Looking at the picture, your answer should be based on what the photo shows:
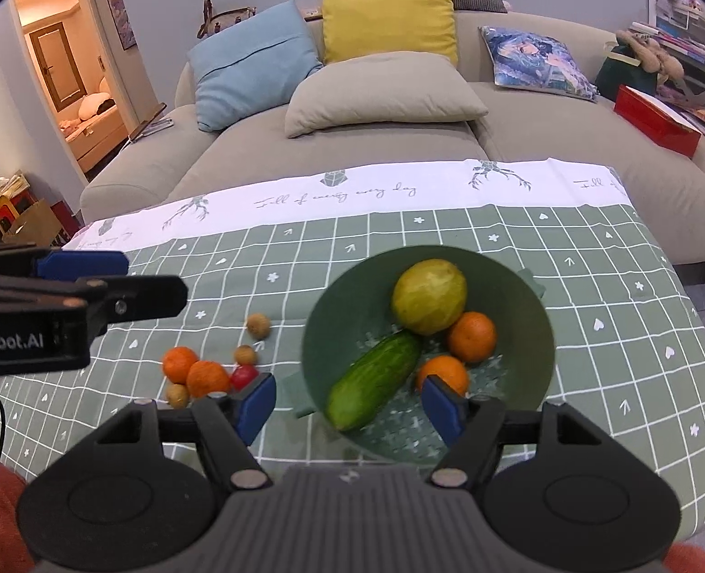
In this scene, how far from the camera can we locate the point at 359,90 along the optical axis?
672 mm

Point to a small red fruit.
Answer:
(244, 376)

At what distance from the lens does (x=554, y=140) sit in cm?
59.1

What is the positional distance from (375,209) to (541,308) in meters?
0.310

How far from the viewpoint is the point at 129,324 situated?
1.352ft

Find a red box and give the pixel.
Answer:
[656, 122]

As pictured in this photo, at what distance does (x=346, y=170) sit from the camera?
0.598m

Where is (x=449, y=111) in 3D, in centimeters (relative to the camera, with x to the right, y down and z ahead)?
(20.4, -37.0, 63.1)

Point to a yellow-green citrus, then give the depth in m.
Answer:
(429, 296), 0.272 m

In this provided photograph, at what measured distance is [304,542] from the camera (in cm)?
3.8

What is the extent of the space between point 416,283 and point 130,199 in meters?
0.770

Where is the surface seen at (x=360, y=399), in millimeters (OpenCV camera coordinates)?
(5, 73, 211)

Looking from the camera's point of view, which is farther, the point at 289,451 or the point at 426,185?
the point at 426,185

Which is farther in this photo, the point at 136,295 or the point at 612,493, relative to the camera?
the point at 136,295

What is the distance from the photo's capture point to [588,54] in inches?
32.15

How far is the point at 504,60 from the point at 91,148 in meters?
3.489

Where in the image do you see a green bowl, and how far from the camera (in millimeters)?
(528, 357), 250 millimeters

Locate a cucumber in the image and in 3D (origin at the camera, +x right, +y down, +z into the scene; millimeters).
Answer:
(376, 380), at (17, 65, 231)

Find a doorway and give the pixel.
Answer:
(73, 74)

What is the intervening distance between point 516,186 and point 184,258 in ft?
1.793

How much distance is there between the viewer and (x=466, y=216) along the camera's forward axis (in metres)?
0.457

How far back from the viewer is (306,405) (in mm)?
218
